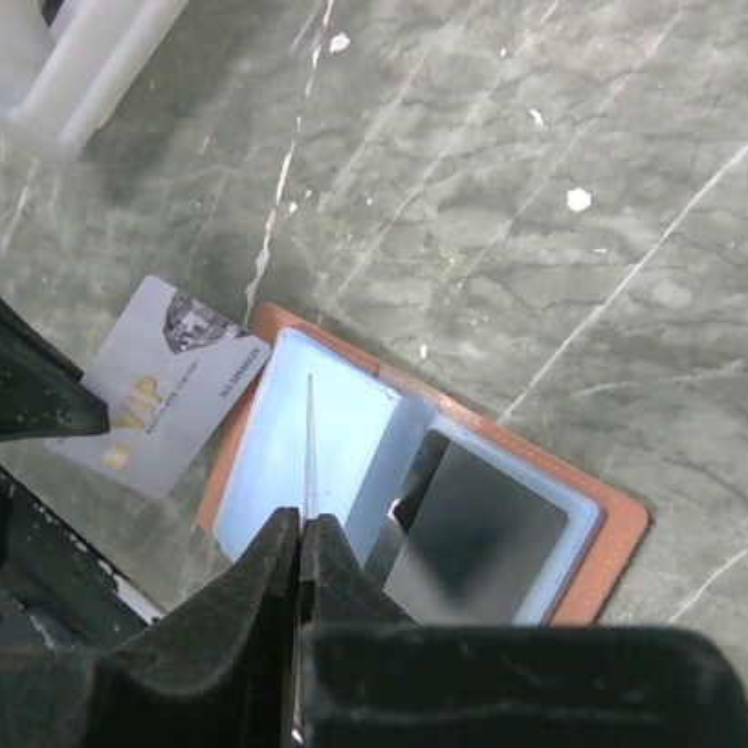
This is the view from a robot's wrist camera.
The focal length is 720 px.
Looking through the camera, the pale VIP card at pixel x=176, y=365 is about 27 cm away.
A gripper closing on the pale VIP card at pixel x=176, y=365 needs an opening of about 5 cm.
